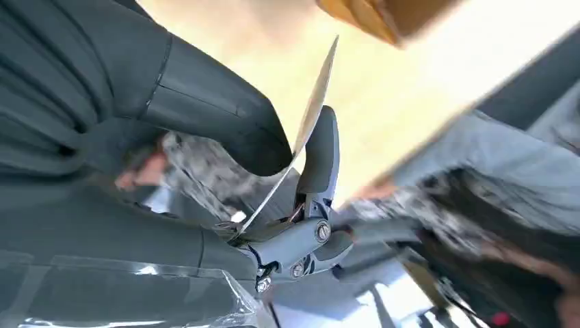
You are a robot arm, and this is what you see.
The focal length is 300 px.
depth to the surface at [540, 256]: 0.577m
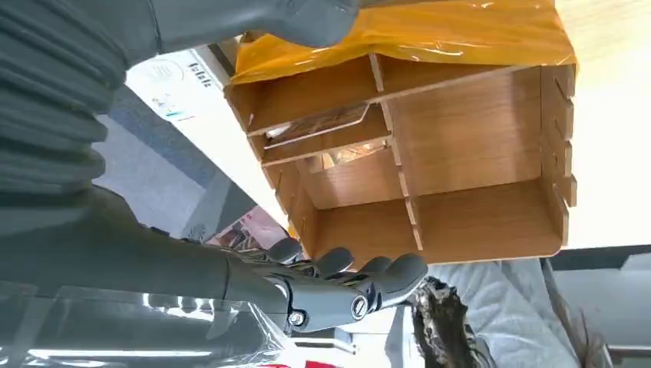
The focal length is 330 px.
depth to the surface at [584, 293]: 2.393m
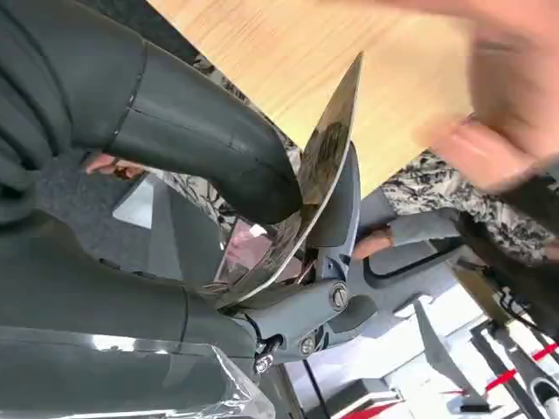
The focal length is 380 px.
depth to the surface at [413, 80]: 0.437m
